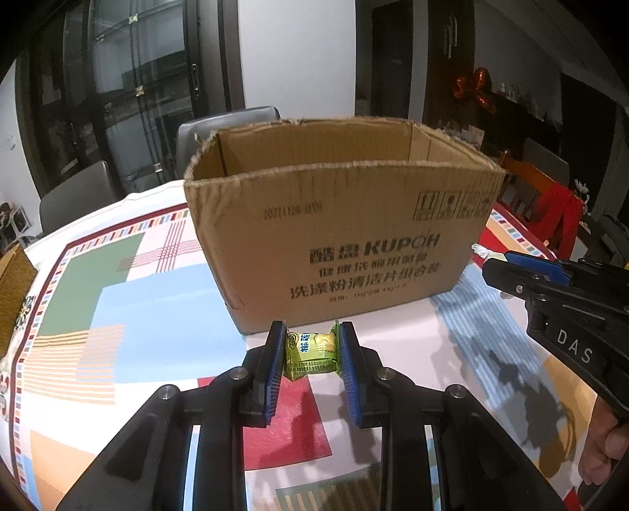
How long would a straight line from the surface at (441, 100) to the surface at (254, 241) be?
2678 mm.
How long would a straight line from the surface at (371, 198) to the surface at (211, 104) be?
1337 mm.
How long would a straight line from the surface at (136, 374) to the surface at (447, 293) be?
340 mm.
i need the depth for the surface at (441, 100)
1744 mm.
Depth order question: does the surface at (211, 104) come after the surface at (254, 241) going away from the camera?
Yes.
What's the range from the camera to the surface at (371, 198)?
132 mm.
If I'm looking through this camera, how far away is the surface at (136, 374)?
176 mm.
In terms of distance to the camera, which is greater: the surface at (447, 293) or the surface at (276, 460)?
The surface at (447, 293).
